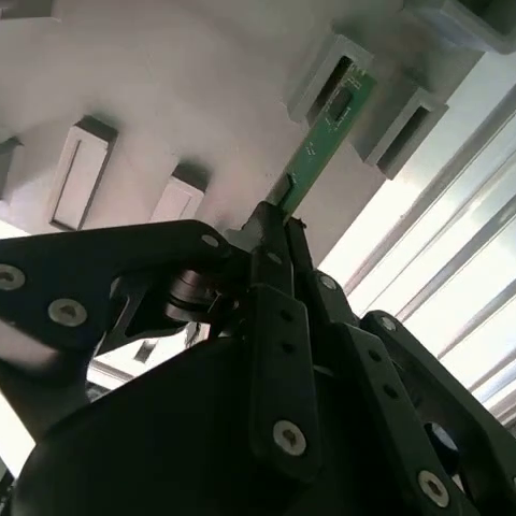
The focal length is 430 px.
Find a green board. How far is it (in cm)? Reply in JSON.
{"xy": [342, 108], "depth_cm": 15.6}
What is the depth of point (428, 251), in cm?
22.9
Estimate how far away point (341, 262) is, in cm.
23.5
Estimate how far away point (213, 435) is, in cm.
6.8
